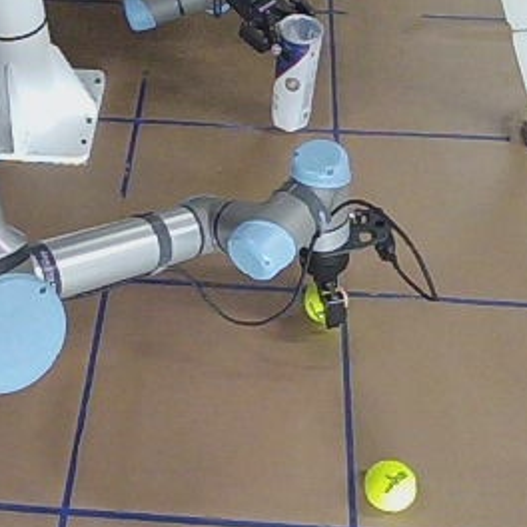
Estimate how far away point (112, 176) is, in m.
1.392
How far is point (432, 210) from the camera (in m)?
1.347
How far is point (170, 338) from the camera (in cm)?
118.3
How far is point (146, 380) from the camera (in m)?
1.141
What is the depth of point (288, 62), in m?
1.317
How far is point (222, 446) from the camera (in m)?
1.078
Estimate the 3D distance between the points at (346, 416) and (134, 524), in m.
0.349
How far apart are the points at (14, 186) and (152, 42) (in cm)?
50.0
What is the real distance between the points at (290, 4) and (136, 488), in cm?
88.8
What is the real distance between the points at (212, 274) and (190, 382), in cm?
21.4
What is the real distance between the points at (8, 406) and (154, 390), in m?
0.221
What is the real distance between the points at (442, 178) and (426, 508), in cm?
65.4
